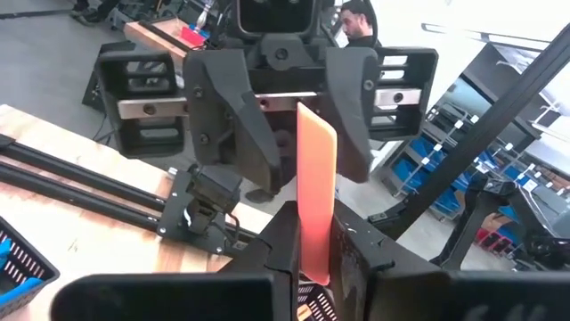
- depth at pixel <546, 194>: 3906 mm
- dist pixel <116, 181> to pixel <546, 194>: 5145 mm
- straight-line distance pixel <299, 69> to pixel <274, 204>: 2319 mm
- pixel <402, 89> depth estimate: 173 mm
- pixel <227, 58> camera distance: 138 mm
